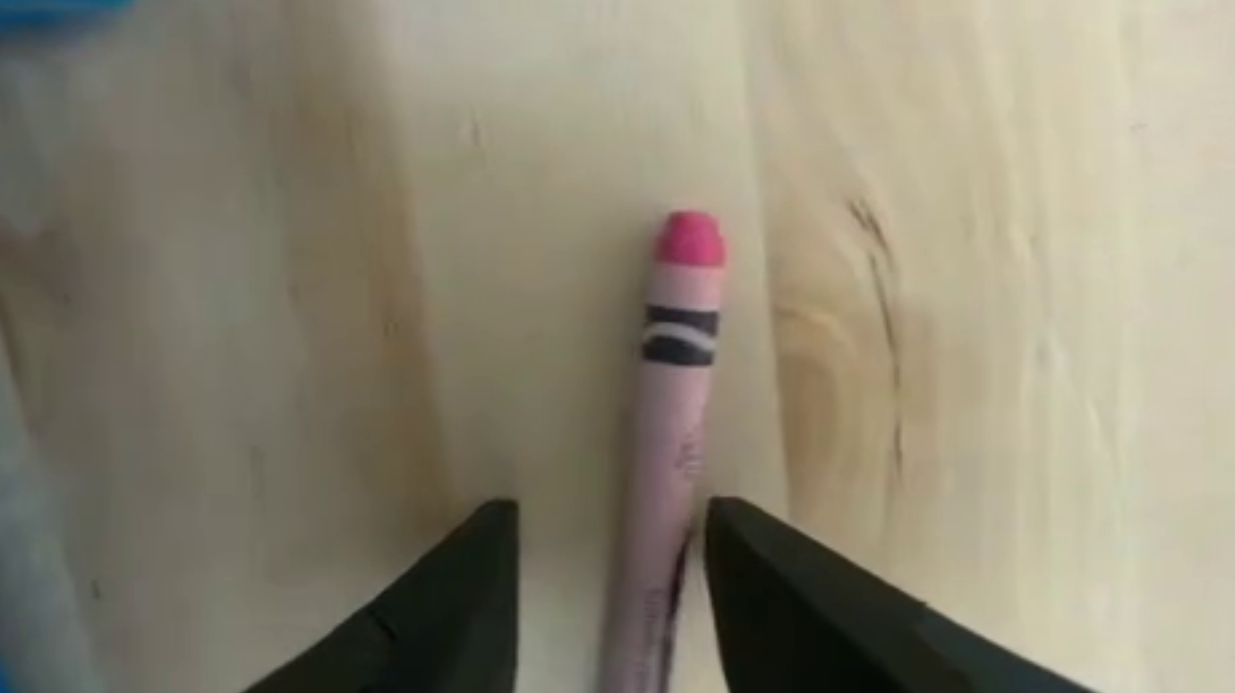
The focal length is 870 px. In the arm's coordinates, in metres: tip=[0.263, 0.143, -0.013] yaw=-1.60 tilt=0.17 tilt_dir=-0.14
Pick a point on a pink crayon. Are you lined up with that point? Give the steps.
Pink crayon: pixel (648, 538)
Spot straight below the gripper: (625, 528)
Error right in the picture ≈ 0.002 m
Error up in the picture ≈ 0.000 m
Picture right, in the arm's axes = (cos(yaw), sin(yaw)) = (cos(-1.60), sin(-1.60)) = (-0.029, -1.000)
Picture up, in the arm's axes = (-sin(yaw), cos(yaw)) = (1.000, -0.029)
Move = error right × picture right + error up × picture up = 0.002 × (-0.029, -1.000) + 0.000 × (1.000, -0.029) = (0.000, -0.002) m
Goal = tip + move = (0.263, 0.143) + (0.000, -0.002) = (0.263, 0.141) m
Distance to move = √(0.000² + (-0.002)²) = 0.002 m
Lined up (within 0.02 m)? 0.002 < 0.02, so yes
